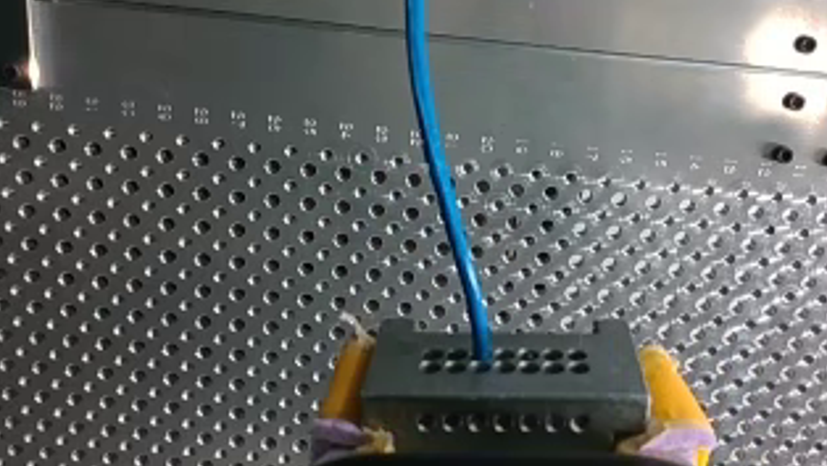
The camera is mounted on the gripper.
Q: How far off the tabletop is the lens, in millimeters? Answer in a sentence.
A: The lens's height over the tabletop is 427 millimeters.
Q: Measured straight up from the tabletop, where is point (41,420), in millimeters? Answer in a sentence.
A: Relative to the tabletop, the height of point (41,420) is 0 millimeters.
